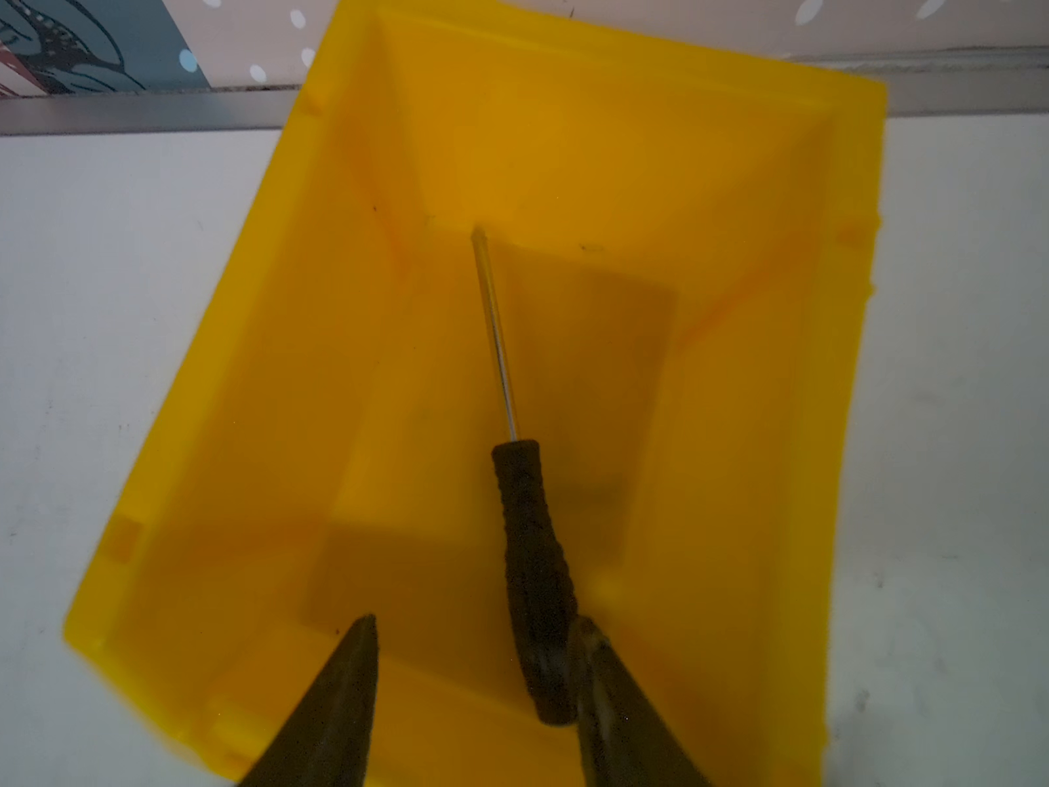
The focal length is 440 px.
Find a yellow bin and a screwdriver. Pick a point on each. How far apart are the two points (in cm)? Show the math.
Yellow bin: pixel (665, 176), depth ≈ 11.6 cm
Screwdriver: pixel (538, 580), depth ≈ 12.4 cm
Gap across the image ≈ 10.8 cm
Depth gap = 12.4 - 11.6 = 0.8 cm
Total distance = √(gap across the image² + depth gap²) = √(10.8² + 0.8²) = 10.8 cm
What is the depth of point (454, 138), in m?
0.125
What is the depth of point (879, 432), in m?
0.150
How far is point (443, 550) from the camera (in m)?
0.145
